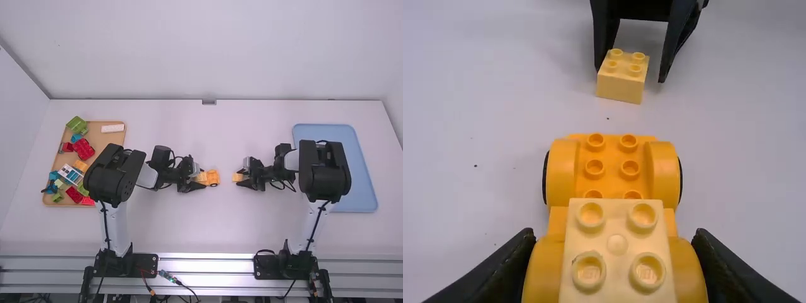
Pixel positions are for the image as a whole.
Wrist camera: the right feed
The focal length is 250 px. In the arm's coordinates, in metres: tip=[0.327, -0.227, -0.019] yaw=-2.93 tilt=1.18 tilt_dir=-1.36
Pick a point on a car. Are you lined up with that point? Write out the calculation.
Car: at (612, 161)
Where the gripper would land if it went straight down: (610, 243)
Error right in the image ≈ 0.001 m
Error up in the image ≈ 0.038 m
Image right, in the arm's axes = (cos(yaw), sin(yaw)) = (cos(-2.93), sin(-2.93)) = (-0.978, -0.210)
Image up, in the arm's axes = (-sin(yaw), cos(yaw)) = (0.210, -0.978)
Move = error right × image right + error up × image up = 0.001 × (-0.978, -0.210) + 0.038 × (0.210, -0.978) = (0.007, -0.037) m
Target = tip + move = (0.327, -0.227) + (0.007, -0.037) = (0.334, -0.264) m
Distance to move = √(0.007² + (-0.037)²) = 0.038 m
Lined up (within 0.02 m)? 0.038 ≥ 0.02, so no
